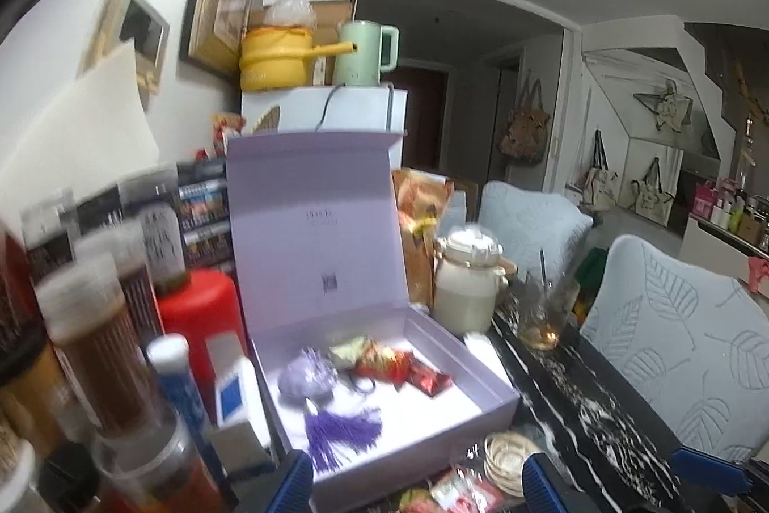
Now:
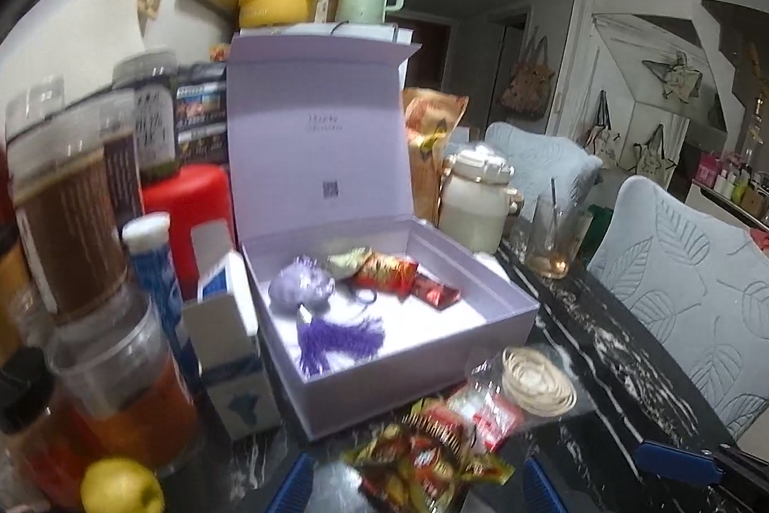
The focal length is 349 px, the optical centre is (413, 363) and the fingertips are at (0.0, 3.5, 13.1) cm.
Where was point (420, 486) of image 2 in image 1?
out of view
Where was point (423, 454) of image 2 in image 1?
out of view
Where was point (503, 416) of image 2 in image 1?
[482, 500]
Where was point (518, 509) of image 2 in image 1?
out of view
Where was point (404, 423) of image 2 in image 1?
out of view
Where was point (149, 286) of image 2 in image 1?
[175, 399]
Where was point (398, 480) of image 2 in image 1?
out of view
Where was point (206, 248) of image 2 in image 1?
[220, 355]
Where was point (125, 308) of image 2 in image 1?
[158, 421]
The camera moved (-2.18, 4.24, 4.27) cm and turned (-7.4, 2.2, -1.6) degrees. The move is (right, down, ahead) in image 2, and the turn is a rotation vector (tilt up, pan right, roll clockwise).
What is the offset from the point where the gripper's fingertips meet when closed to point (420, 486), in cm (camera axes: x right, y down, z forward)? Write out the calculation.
In image 1: out of view, so can't triangulate
Depth by eye ≈ 16.8 cm
Right of the camera ≈ 0.3 cm
Down from the camera ≈ 6.2 cm
From the fingertips = (right, down, depth) − fingertips = (0.3, 6.2, 16.8) − (0.0, 3.5, 13.1) = (0.3, 2.7, 3.7) cm
Between the fingers? no
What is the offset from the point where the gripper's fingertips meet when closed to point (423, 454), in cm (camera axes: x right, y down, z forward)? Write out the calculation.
In image 1: out of view, so can't triangulate
Depth by eye ≈ 17.5 cm
Right of the camera = (x − centre x) × depth ÷ focal length = (423 − 413) × 17.5 ÷ 349 = 0.5 cm
Down from the camera = (y − centre y) × depth ÷ focal length = (454 − 363) × 17.5 ÷ 349 = 4.6 cm
From the fingertips = (right, down, depth) − fingertips = (0.5, 4.6, 17.5) − (0.0, 3.5, 13.1) = (0.5, 1.1, 4.4) cm
Between the fingers? no
